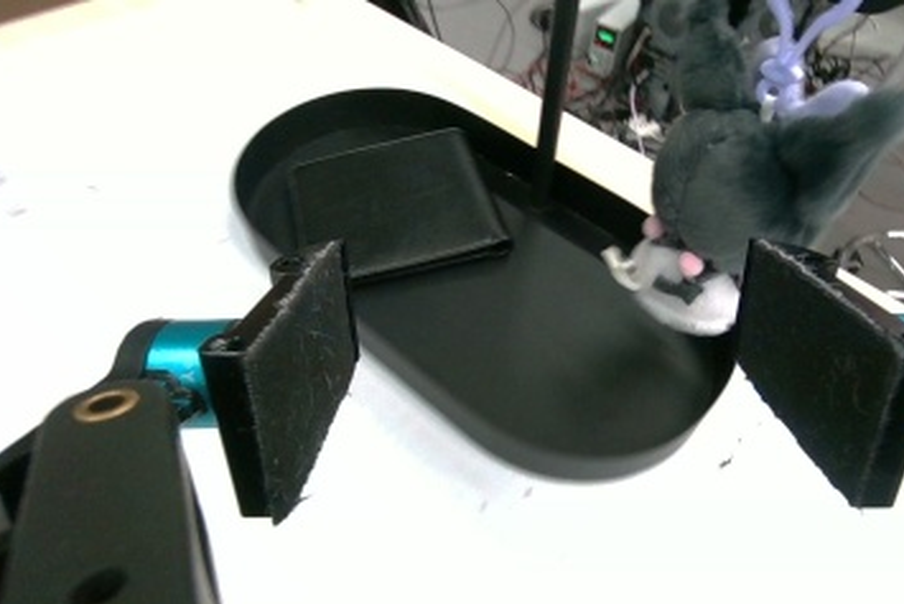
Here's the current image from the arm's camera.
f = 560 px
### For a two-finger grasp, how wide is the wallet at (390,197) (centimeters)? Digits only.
10.9

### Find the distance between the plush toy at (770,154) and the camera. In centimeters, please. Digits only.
20.6

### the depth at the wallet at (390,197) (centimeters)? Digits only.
31.9

